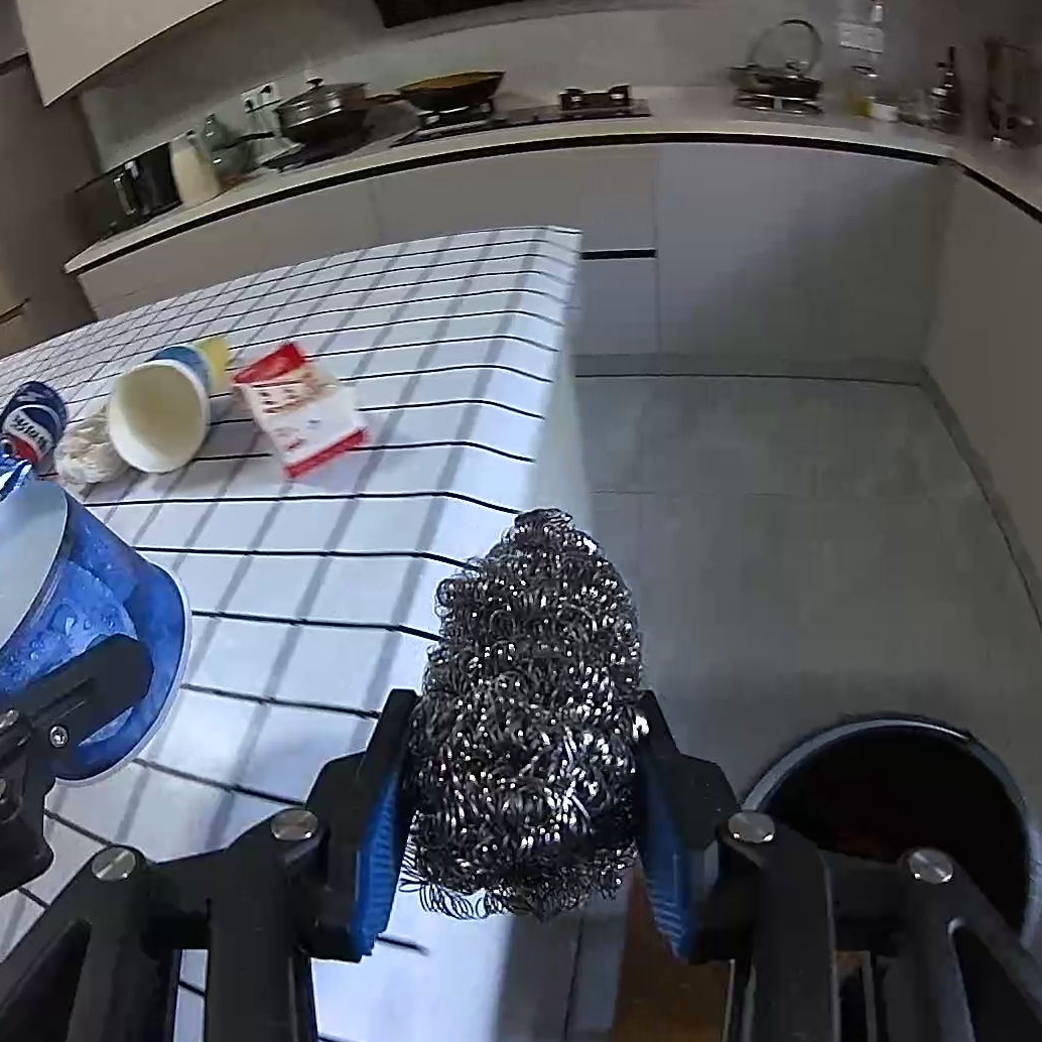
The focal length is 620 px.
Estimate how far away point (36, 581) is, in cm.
12.0
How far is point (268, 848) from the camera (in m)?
0.070
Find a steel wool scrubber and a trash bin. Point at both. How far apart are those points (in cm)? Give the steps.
Steel wool scrubber: at (527, 721), depth ≈ 9.8 cm
Trash bin: at (895, 821), depth ≈ 40.4 cm
Gap across the image ≈ 37.1 cm
Depth gap = 40.4 − 9.8 = 30.6 cm
Total distance = √(gap across the image² + depth gap²) = √(37.1² + 30.6²) = 48.1 cm
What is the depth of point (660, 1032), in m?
0.414
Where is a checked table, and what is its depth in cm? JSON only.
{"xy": [351, 499], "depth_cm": 29.5}
